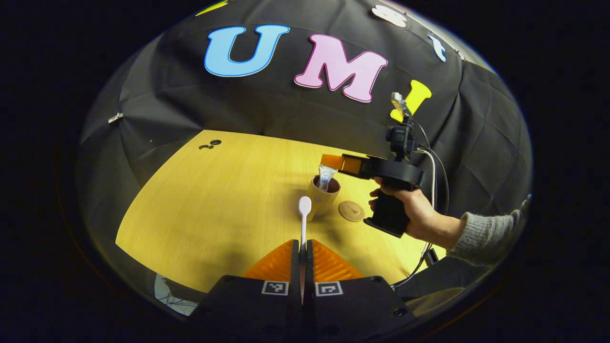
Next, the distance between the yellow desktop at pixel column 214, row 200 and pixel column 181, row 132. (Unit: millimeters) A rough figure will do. 525
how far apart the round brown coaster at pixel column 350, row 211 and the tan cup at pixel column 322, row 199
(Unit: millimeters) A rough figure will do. 150
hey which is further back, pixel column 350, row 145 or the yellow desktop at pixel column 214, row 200 pixel column 350, row 145
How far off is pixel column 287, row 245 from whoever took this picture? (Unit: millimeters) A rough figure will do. 123
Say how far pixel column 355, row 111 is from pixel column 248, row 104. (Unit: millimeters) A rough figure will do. 477
